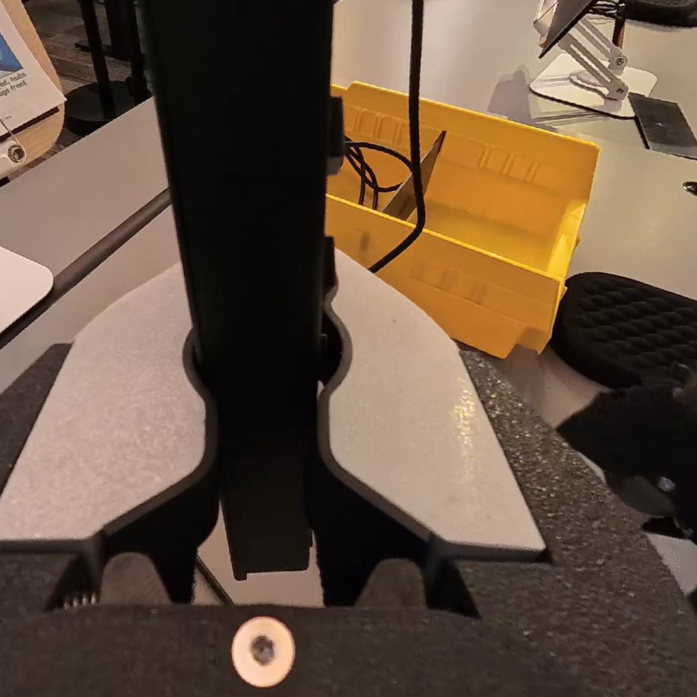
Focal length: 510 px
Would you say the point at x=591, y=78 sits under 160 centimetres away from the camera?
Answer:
yes
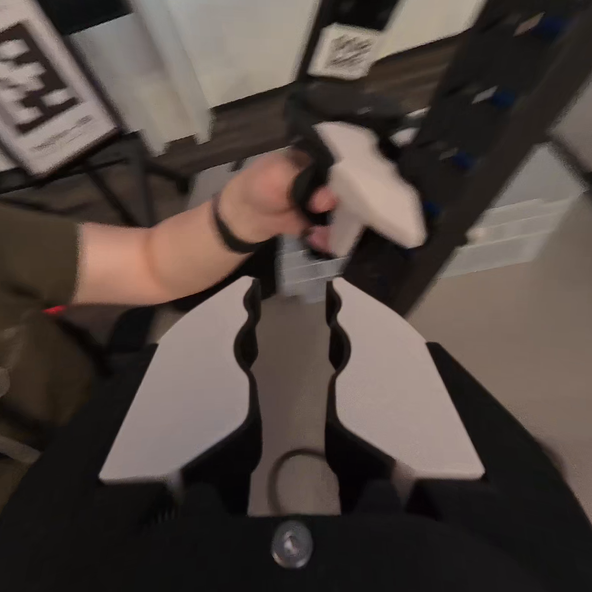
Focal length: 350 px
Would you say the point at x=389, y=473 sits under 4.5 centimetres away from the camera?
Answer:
no
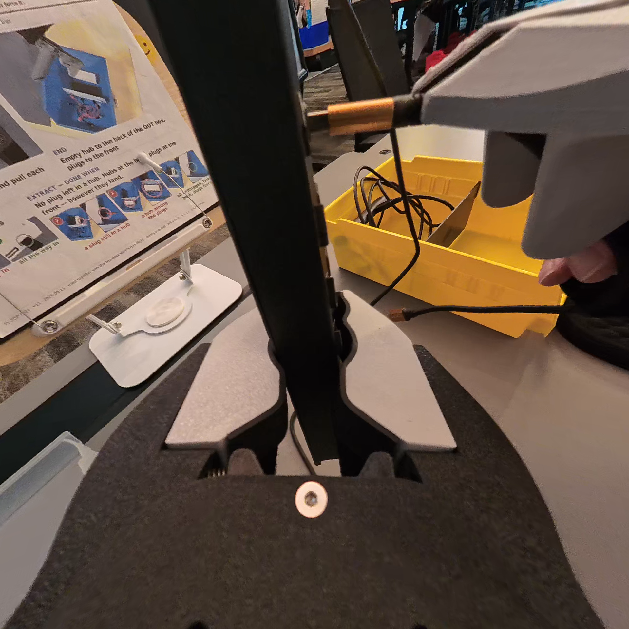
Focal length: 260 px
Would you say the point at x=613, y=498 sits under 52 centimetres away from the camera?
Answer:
yes
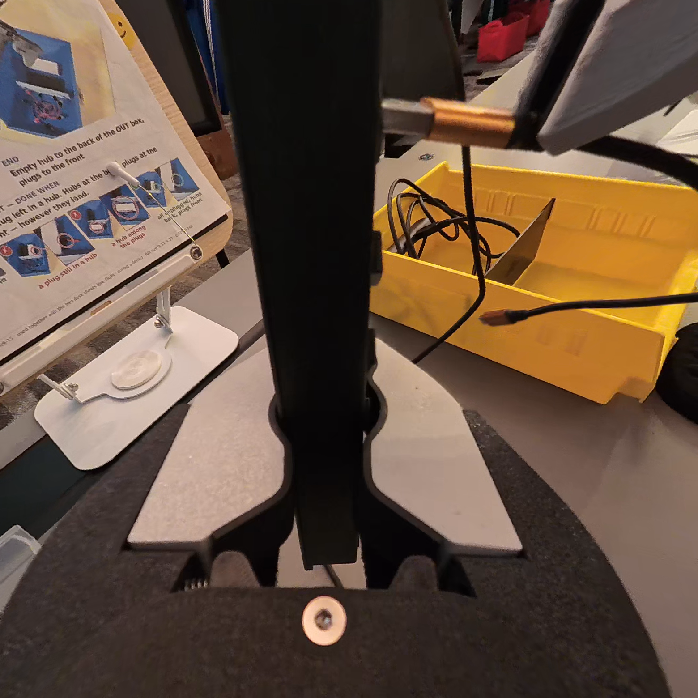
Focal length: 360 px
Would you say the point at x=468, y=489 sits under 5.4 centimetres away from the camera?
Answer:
no
